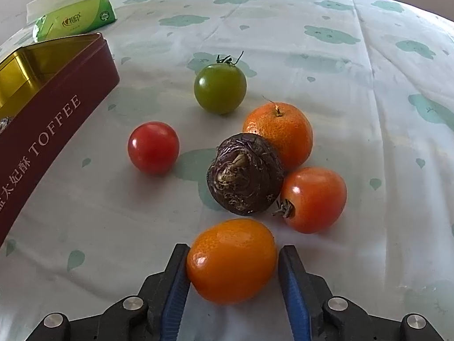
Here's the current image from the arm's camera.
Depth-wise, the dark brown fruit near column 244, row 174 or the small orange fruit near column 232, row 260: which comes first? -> the small orange fruit
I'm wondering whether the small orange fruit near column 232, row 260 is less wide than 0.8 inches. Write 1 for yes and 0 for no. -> 0
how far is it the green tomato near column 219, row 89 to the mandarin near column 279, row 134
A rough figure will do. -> 2 inches
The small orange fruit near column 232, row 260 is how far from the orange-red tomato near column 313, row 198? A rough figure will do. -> 2 inches
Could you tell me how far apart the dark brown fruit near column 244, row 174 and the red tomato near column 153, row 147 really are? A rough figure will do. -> 2 inches
